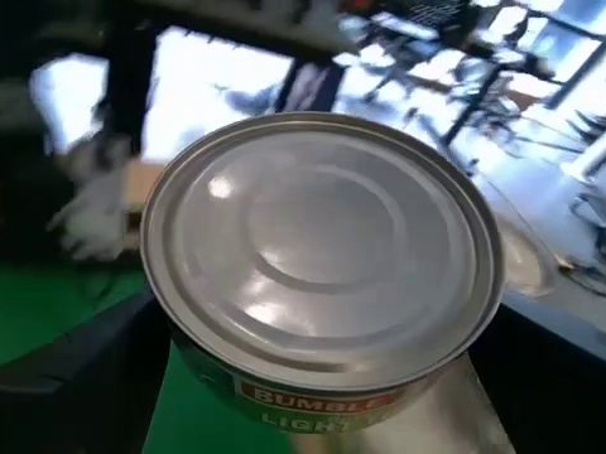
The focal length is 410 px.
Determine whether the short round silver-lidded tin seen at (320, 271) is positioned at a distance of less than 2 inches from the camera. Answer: No
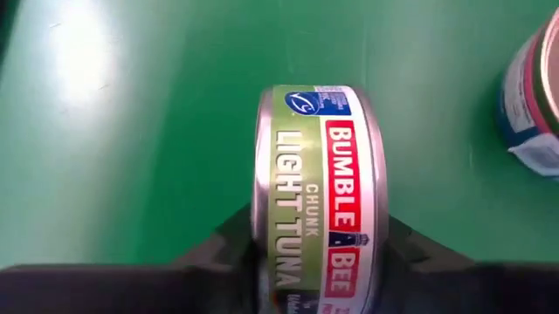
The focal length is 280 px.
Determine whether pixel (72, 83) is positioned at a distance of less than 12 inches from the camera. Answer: Yes
